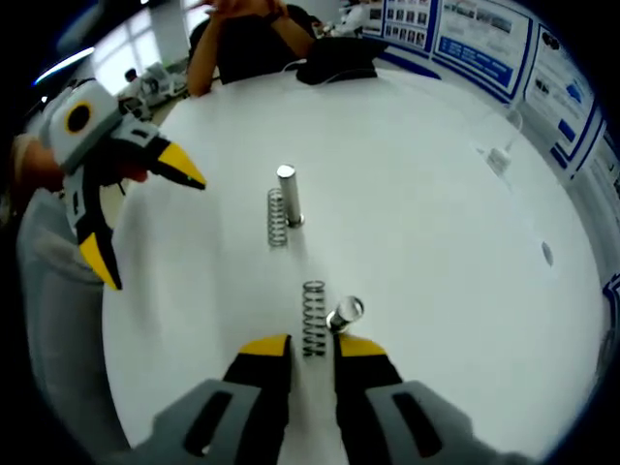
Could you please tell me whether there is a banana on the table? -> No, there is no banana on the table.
I'm trying to tell which is farther from the camera, the pin at column 345, row 314 or the surface at column 310, row 108. -> the surface at column 310, row 108
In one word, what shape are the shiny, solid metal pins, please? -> Cylindrical
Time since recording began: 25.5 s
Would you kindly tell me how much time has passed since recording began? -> 25.5 seconds
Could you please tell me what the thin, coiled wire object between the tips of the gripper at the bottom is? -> It is a metal spring.
